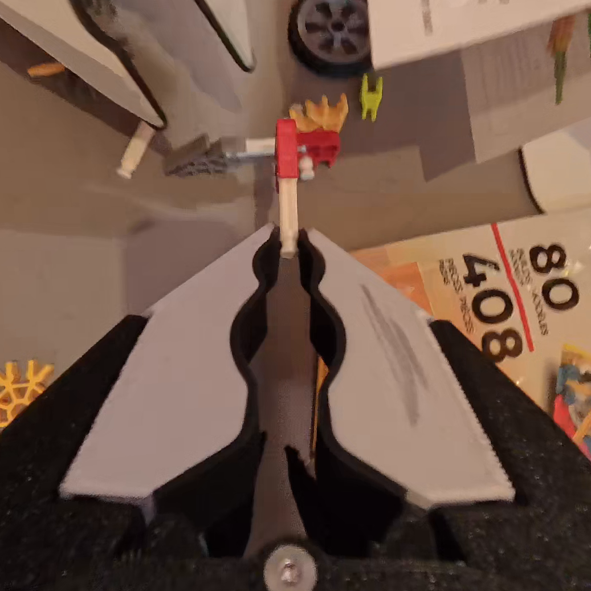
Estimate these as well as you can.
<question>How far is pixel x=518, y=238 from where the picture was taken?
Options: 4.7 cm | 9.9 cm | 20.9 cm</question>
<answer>20.9 cm</answer>
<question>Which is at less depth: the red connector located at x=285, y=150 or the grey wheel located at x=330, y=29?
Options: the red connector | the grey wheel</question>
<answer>the red connector</answer>
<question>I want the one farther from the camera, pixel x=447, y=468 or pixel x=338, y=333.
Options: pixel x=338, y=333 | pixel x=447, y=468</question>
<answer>pixel x=338, y=333</answer>
